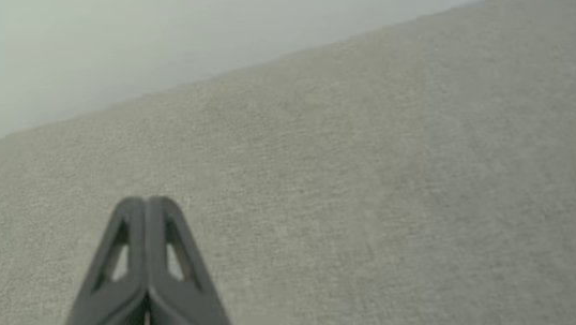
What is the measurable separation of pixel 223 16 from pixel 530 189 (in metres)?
0.414

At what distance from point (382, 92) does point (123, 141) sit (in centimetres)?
18.9

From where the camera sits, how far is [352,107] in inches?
14.28

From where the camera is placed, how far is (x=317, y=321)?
0.786 feet

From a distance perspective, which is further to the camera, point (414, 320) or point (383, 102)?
point (383, 102)

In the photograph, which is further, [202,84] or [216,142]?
[202,84]

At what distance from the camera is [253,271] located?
0.266 meters

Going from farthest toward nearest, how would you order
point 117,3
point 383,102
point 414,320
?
1. point 117,3
2. point 383,102
3. point 414,320

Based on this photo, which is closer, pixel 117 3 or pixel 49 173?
pixel 49 173

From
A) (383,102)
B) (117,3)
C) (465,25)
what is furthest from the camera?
(117,3)

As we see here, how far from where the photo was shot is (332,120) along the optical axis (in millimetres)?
355

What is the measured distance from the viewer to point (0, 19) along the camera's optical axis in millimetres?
569

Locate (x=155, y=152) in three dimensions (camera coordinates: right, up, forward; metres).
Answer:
(-0.094, 0.008, 0.372)

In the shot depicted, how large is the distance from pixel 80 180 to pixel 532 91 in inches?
11.27

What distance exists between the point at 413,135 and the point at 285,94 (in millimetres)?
108

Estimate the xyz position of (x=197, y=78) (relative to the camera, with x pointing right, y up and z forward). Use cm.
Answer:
(-11.0, 10.4, 64.6)

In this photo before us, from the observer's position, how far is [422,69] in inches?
15.23

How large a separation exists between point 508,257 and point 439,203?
0.041 meters

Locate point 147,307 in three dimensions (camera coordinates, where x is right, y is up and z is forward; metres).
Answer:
(-0.021, -0.022, 0.078)

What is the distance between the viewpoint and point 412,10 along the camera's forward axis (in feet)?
2.079

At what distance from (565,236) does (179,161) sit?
0.698ft

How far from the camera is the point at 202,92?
445 millimetres

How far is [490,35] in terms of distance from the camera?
0.406m
